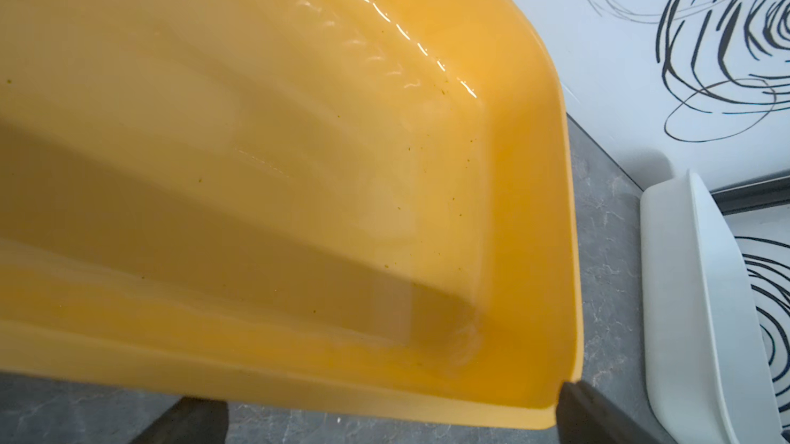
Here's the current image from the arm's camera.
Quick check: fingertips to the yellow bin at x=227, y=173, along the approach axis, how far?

About 0.089 m.

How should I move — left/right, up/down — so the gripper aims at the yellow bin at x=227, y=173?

Left by 0.074 m, then up by 0.021 m.

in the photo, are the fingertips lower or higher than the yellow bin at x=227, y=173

Lower.

